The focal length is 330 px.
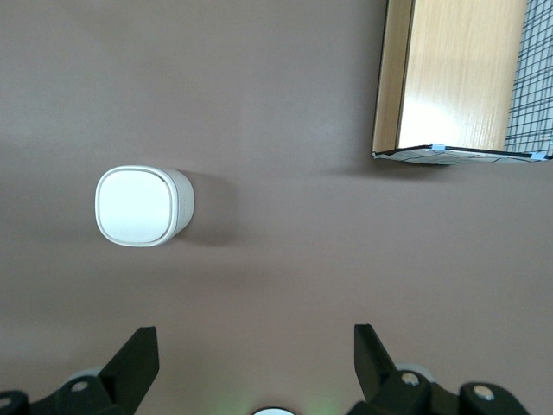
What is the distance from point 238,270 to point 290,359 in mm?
218

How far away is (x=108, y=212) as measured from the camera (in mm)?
525

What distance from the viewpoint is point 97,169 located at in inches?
25.69

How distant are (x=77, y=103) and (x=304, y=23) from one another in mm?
461

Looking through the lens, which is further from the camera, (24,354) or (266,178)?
(24,354)

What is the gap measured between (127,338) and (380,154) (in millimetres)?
626

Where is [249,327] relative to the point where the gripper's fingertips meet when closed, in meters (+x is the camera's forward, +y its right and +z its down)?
(0.529, -0.054, 0.192)

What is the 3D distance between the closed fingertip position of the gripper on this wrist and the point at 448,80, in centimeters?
45.9

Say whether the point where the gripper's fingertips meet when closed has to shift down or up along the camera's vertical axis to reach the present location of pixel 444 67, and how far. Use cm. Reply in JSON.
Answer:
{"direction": "up", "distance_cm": 25.1}

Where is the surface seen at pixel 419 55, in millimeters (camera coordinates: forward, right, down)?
(460, 194, -212)

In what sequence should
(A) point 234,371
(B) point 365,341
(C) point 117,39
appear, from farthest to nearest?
(A) point 234,371 > (C) point 117,39 > (B) point 365,341

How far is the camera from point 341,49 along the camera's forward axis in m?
0.62

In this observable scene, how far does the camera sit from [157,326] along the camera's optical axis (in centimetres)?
68.7

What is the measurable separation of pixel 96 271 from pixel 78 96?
13.67 inches

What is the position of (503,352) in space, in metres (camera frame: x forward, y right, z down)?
(0.681, 0.460, 0.298)

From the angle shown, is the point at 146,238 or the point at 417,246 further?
the point at 417,246

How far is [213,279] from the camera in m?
0.67

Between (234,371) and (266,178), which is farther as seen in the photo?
(234,371)

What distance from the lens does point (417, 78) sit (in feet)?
1.52

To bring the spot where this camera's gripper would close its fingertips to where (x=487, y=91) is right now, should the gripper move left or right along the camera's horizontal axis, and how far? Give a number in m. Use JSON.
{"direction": "right", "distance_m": 0.304}

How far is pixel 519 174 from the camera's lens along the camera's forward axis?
2.100 ft

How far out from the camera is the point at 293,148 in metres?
0.64

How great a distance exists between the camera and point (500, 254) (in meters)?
0.66

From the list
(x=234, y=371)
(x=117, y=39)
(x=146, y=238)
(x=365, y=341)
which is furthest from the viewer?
(x=234, y=371)

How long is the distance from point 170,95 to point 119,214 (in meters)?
0.26

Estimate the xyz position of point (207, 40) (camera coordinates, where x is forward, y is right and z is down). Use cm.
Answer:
(62.2, -13.6, -31.6)

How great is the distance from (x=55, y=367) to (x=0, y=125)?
50.7 cm
